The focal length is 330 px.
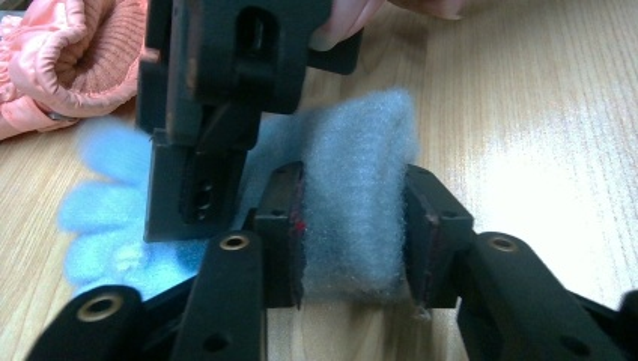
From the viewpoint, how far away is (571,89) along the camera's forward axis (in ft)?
0.39

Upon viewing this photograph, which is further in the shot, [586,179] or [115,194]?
[115,194]

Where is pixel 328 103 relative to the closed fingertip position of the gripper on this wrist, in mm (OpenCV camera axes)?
(-5, -42, 30)

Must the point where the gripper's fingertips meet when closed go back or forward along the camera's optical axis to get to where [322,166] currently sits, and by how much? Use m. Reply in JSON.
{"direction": "back", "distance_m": 0.023}

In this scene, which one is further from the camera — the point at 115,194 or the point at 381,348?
the point at 115,194

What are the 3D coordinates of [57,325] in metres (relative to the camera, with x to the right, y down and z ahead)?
(-0.040, 0.022, 0.050)

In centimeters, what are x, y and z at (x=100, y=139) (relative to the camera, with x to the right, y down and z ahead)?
(-11.2, -2.1, 16.6)

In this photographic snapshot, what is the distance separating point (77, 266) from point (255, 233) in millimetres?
93

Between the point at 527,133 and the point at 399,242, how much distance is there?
0.07 m

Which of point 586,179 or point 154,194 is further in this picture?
point 586,179

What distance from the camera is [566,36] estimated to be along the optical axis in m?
0.13

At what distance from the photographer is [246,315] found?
50mm

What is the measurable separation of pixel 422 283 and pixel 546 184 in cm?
6.3

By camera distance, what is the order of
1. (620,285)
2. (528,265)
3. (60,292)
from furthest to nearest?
(60,292), (620,285), (528,265)

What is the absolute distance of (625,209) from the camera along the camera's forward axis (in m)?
0.10

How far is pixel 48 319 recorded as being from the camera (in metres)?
0.13

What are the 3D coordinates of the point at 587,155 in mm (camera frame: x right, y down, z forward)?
(87, -8, 105)

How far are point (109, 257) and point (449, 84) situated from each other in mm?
145

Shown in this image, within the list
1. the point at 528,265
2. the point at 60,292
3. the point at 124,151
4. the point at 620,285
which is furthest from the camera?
the point at 124,151

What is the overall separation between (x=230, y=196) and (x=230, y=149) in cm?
1.8

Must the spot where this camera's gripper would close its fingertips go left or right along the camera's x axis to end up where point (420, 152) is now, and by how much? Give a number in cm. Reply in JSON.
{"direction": "right", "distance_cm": 2.8}

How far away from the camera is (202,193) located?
0.277 feet

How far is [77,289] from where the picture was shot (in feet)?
0.40

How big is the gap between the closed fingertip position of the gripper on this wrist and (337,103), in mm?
50

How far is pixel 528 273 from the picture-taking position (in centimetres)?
5.9

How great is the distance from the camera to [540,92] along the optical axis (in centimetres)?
12.0

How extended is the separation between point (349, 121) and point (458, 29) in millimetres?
90
